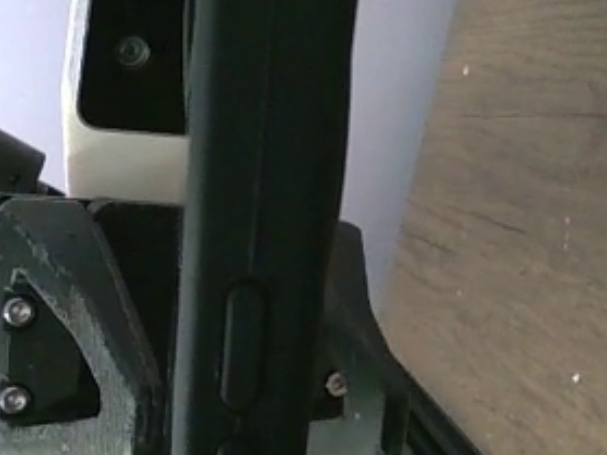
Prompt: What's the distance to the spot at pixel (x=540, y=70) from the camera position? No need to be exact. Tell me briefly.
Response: Roughly 19 in.

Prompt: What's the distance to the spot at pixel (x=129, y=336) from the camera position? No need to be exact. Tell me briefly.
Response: Roughly 6 in.

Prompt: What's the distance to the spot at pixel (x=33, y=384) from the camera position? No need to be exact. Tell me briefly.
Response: Roughly 8 in.

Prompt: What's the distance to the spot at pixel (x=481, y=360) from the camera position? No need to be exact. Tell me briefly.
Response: Roughly 19 in.

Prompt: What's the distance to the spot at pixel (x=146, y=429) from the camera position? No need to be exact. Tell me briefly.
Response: Roughly 6 in.

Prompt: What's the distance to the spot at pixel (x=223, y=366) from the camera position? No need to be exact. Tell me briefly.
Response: Roughly 3 in.

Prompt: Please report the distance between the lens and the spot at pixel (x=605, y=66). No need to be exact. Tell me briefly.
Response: 17 in or so.

